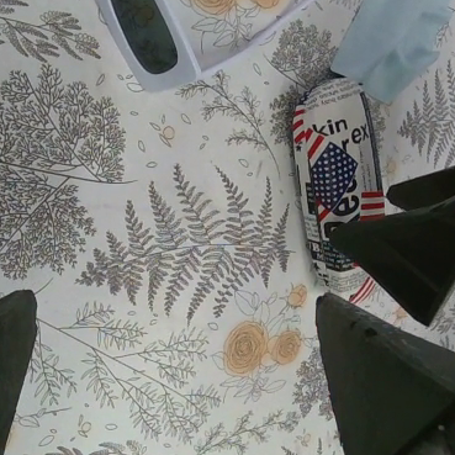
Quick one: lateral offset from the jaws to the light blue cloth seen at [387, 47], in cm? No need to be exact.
right 15
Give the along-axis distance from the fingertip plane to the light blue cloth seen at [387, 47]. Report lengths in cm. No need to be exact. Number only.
26
